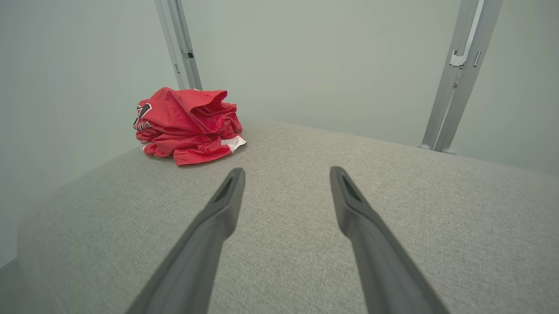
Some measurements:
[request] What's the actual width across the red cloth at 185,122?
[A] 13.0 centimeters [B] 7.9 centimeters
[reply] A
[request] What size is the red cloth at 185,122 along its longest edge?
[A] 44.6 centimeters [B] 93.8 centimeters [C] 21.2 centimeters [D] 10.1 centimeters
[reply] C
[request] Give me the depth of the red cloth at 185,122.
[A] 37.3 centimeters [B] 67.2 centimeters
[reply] A
